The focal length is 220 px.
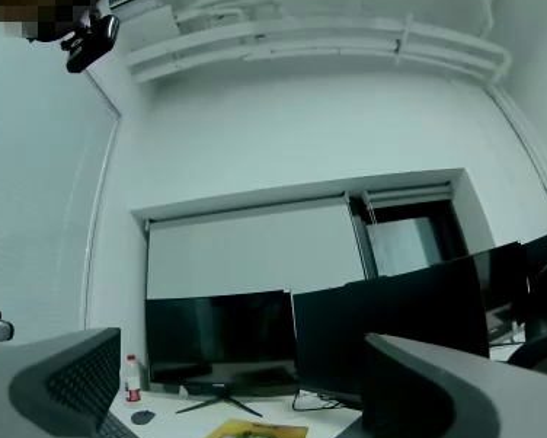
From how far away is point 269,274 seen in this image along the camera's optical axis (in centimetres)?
115.7

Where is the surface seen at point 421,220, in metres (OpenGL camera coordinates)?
(1.151, -0.001, -1.599)

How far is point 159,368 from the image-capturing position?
0.702 metres

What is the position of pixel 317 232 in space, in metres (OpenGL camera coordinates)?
(0.252, -0.073, -1.248)

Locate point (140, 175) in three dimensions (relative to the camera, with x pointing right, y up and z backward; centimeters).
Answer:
(-85.6, 29.7, -125.6)

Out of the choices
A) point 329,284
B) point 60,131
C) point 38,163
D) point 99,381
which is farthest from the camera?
point 329,284

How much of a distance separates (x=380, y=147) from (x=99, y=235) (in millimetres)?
1643

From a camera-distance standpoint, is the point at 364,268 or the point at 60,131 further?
the point at 364,268

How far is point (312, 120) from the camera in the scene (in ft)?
4.567

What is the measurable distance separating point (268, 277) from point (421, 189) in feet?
3.767

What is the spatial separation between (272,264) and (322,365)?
0.647 metres

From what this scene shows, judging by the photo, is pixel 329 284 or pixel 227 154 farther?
pixel 227 154

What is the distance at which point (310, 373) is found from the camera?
1.972 feet

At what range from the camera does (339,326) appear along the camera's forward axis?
22.58 inches

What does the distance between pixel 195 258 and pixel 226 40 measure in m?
1.532

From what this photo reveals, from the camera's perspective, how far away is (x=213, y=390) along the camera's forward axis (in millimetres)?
763

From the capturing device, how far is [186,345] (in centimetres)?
73.4

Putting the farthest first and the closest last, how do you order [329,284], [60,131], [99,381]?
[329,284]
[60,131]
[99,381]

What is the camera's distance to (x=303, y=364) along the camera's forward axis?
629 mm

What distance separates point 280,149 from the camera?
1.296 m

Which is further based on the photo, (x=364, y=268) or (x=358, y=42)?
(x=358, y=42)

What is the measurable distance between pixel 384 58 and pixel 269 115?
53.45 inches

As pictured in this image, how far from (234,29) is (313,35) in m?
0.603
